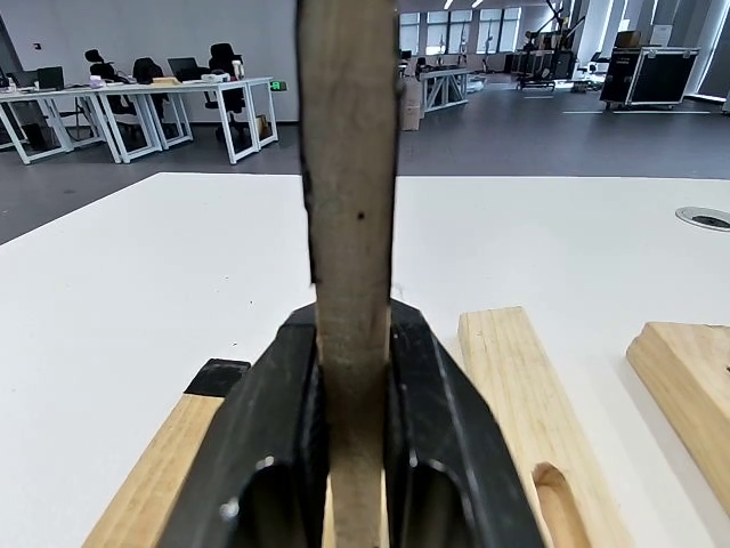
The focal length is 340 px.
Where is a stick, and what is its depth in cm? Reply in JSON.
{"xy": [346, 37], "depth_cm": 4.3}
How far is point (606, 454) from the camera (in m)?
0.14
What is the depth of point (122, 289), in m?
0.25
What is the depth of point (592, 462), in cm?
11.9
